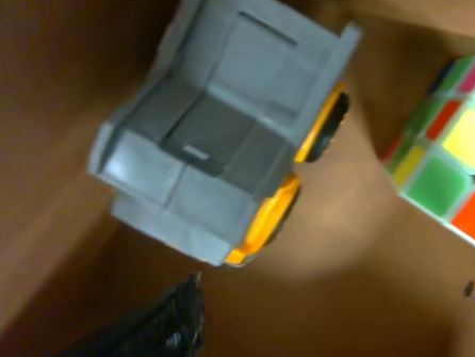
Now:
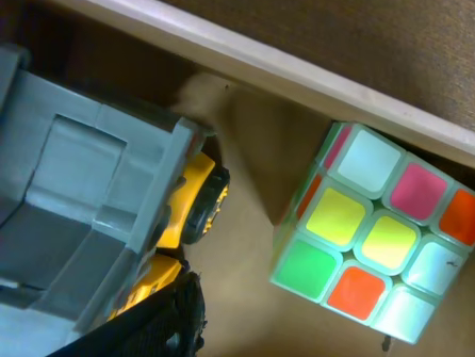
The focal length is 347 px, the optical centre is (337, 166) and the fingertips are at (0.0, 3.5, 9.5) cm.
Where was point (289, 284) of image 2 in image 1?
[418, 199]
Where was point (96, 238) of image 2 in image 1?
[261, 130]
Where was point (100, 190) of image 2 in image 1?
[269, 86]
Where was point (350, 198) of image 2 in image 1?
out of view
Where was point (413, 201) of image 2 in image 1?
out of view
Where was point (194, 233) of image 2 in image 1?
[318, 151]
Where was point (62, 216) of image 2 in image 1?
[234, 108]
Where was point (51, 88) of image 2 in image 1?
out of view
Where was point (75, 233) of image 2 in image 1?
[245, 124]
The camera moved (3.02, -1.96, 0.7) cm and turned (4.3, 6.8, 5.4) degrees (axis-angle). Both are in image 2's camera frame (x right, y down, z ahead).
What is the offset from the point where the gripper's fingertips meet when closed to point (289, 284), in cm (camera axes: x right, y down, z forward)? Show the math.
Same point in image 1: (418, 199)
Lens distortion: small
With the camera's turn undone = (418, 199) rotated by (-4.3, -6.8, -5.4) degrees = (380, 219)
Parallax in x = 380 - 289 = 91 px
Pixels from centre = 380 - 337 = 43 px
Depth = (focal length × move right - pixels from centre × move ahead) / parallax = (347 × 3.02 - 43 × 0.7) / 91 = (1047.94 - 30.1) / 91 = 1017.84 / 91 = 11.2 cm
Right of the camera = (x - centre x) × depth / focal length = (289 - 337) × 11.2 / 347 = -1.5 cm
Down from the camera = (y - centre y) × depth / focal length = (284 - 166) × 11.2 / 347 = 3.8 cm
From the fingertips = (right, down, depth) - fingertips = (-1.5, 3.8, 11.2) - (0.0, 3.5, 9.5) = (-1.5, 0.3, 1.7) cm
Would closing now pinch that exact spot? maybe
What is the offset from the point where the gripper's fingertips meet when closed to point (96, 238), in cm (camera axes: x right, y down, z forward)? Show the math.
Same point in image 1: (261, 130)
Lens distortion: small
With the camera's turn undone = (261, 130) rotated by (-4.3, -6.8, -5.4) degrees = (215, 165)
Parallax in x = 215 - 96 = 119 px
Pixels from centre = 215 - 337 = -122 px
Depth = (focal length × move right - pixels from centre × move ahead) / parallax = (347 × 3.02 - (-122) × 0.7) / 119 = (1047.94 - (-85.4)) / 119 = 1133.34 / 119 = 9.5 cm
Right of the camera = (x - centre x) × depth / focal length = (96 - 337) × 9.5 / 347 = -6.6 cm
Down from the camera = (y - centre y) × depth / focal length = (238 - 166) × 9.5 / 347 = 2.0 cm
From the fingertips = (right, down, depth) - fingertips = (-6.6, 2.0, 9.5) - (0.0, 3.5, 9.5) = (-6.6, -1.5, 0.0) cm
Would closing now pinch that exact spot? no
